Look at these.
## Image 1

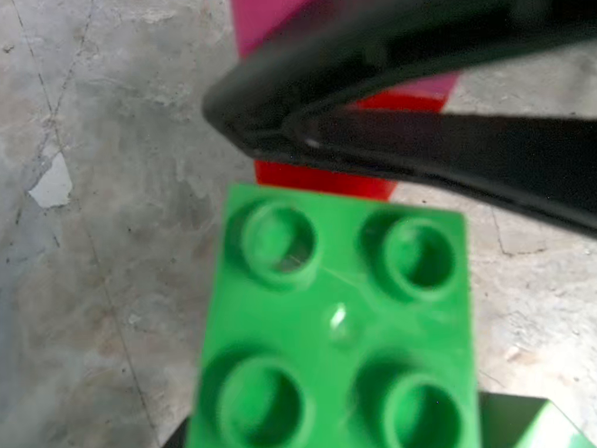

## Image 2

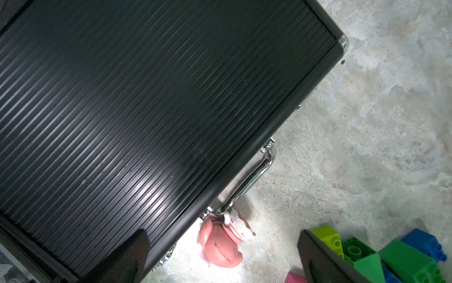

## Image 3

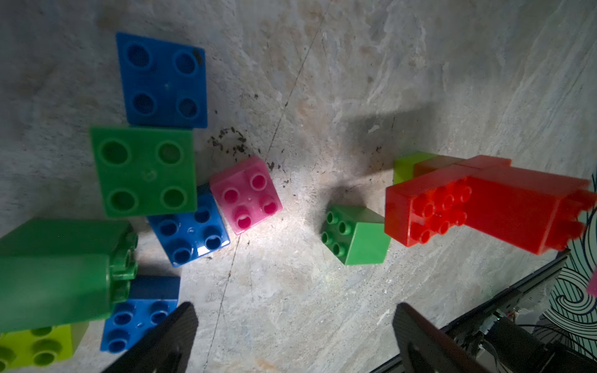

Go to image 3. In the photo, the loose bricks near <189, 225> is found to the left of the gripper.
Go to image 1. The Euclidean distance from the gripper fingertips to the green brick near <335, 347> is 6.1 centimetres.
